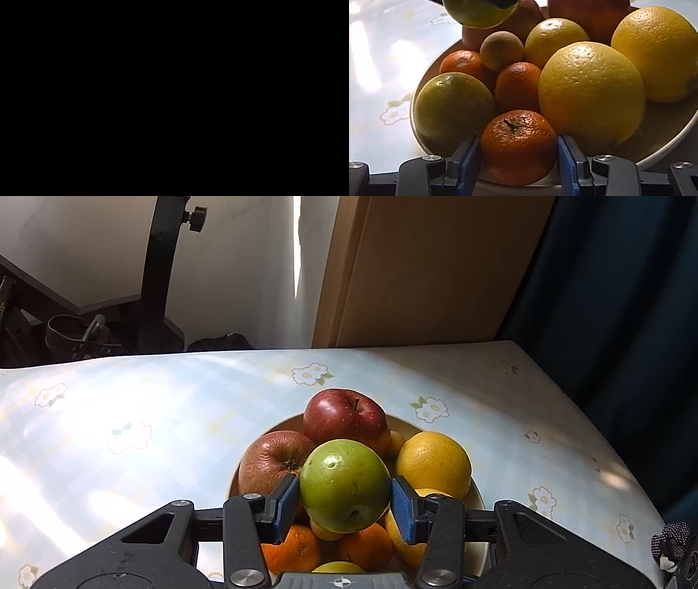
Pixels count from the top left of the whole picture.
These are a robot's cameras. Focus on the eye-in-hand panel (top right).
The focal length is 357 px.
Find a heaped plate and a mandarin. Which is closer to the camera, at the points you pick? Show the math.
Heaped plate: pixel (683, 131), depth ≈ 15.8 cm
Mandarin: pixel (518, 147), depth ≈ 13.0 cm
Comparison: 13.0 < 15.8
Answer: mandarin
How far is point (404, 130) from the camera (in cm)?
25.0
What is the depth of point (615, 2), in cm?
24.4
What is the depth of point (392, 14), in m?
0.47
